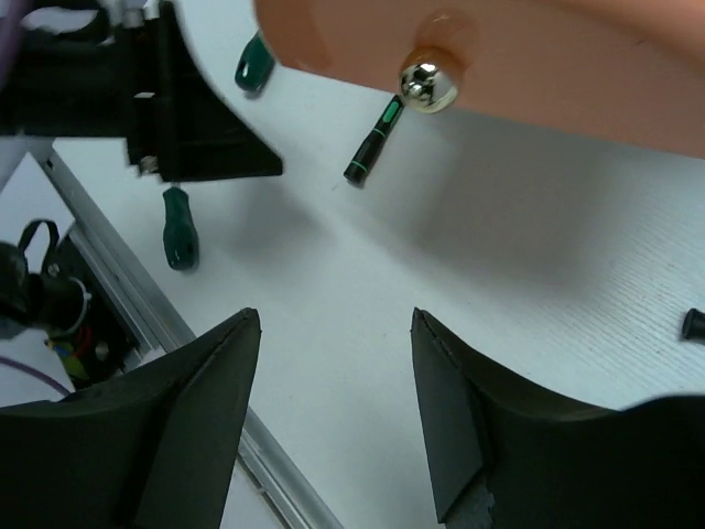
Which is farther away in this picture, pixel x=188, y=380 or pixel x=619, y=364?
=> Pixel x=619, y=364
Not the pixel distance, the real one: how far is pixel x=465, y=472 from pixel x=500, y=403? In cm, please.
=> 1.8cm
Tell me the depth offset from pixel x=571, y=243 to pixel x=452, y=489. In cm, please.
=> -21.7cm
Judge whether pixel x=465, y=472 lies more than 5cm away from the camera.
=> Yes
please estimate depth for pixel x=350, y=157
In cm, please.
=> 40.3cm
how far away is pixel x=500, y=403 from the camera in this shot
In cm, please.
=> 7.1cm
